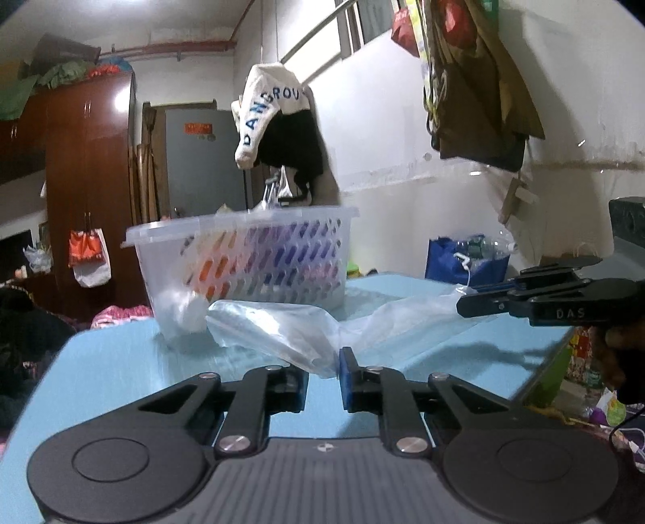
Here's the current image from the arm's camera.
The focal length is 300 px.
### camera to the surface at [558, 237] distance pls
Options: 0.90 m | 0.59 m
0.59 m

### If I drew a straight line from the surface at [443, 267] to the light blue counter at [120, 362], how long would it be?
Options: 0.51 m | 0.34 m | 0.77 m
0.77 m

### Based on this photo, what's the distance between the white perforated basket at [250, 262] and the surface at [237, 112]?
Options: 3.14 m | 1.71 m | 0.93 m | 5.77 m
1.71 m

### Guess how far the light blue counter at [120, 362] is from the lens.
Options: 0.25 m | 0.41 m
0.25 m

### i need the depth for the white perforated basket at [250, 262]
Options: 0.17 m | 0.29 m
0.29 m

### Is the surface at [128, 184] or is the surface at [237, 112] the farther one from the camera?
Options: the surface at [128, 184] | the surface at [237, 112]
the surface at [128, 184]

